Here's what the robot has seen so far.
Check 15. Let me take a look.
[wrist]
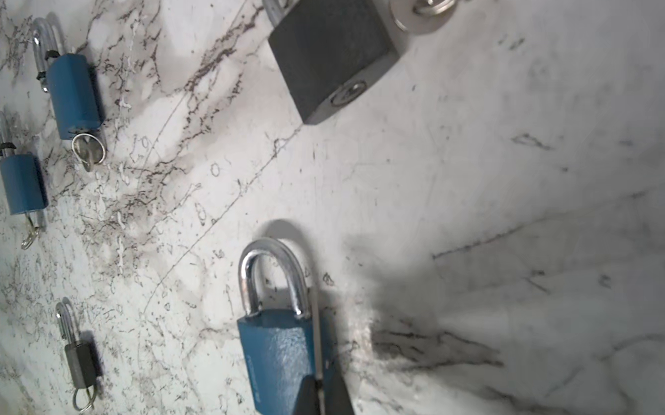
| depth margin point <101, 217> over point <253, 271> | 7.5 cm |
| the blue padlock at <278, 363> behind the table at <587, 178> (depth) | 4.2 cm |
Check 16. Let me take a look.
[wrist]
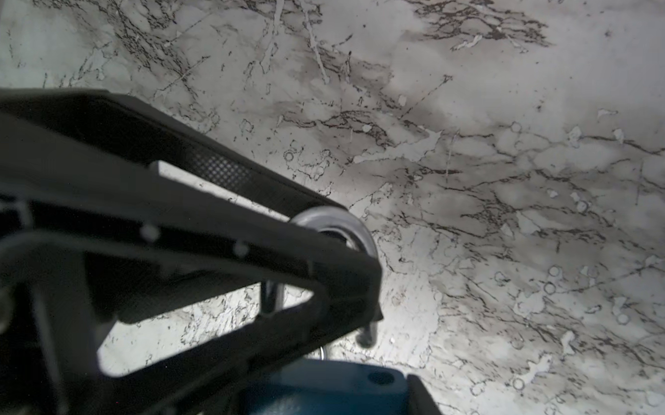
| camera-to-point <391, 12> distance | 18.6 cm |
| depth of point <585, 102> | 16.5 cm |
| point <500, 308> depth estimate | 17.0 cm |
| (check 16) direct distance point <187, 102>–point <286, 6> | 8.3 cm |
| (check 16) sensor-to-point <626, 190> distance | 16.0 cm |
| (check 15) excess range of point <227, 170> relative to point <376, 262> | 3.1 cm |
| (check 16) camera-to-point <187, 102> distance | 21.1 cm |
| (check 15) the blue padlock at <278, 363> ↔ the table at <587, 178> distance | 10.3 cm |
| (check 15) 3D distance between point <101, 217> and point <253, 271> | 13.7 cm |
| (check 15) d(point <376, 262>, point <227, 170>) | 7.2 cm |
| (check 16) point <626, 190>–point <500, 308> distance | 7.9 cm |
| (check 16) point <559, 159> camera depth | 16.7 cm |
